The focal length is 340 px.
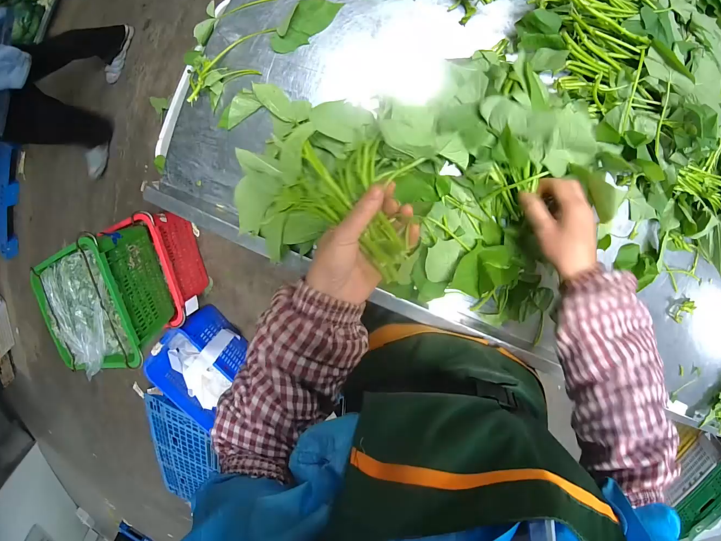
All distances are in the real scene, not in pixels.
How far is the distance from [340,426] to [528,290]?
1.036 ft

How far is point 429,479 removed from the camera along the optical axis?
0.589ft

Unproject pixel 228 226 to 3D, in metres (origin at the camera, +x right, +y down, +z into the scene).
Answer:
(-0.170, -0.057, 0.406)

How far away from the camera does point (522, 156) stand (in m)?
0.31

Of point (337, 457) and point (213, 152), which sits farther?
point (213, 152)

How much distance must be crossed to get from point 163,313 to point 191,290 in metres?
0.15

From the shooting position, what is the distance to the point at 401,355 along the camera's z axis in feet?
1.26

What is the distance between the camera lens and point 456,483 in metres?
0.17

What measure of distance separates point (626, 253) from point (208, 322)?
1.38 meters

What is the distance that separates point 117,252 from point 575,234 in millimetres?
1113

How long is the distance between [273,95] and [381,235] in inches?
9.19

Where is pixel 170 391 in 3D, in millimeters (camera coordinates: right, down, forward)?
(-946, 567, 1369)

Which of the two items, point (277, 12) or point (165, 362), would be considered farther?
point (165, 362)

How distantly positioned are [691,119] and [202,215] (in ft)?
2.11

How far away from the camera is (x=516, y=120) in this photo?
304 millimetres

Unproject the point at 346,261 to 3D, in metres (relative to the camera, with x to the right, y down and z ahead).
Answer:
(-0.012, -0.008, 0.292)

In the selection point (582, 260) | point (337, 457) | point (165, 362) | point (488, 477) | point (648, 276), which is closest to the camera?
point (488, 477)

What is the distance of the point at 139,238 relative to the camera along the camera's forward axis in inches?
37.78

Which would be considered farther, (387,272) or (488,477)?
(387,272)

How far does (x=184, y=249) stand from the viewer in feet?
3.90

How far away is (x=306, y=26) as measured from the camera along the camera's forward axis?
0.34m

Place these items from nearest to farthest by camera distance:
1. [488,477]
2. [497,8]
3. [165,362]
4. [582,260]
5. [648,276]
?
[488,477]
[582,260]
[497,8]
[648,276]
[165,362]

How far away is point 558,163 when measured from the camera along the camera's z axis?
316 mm
